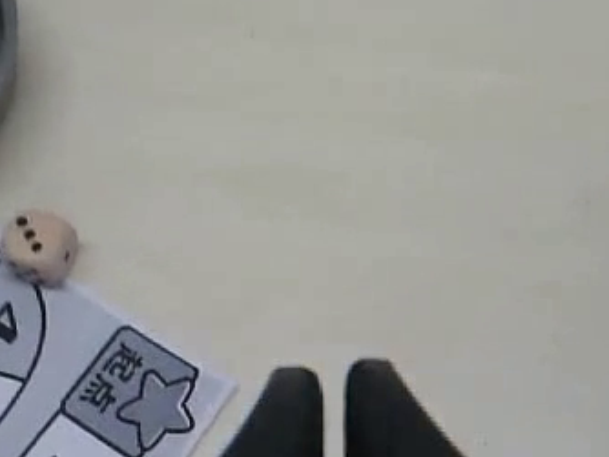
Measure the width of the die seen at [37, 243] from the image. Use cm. Something like 3.8 centimeters.
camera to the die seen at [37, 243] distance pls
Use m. The die seen at [37, 243] sits about 0.448 meters away.
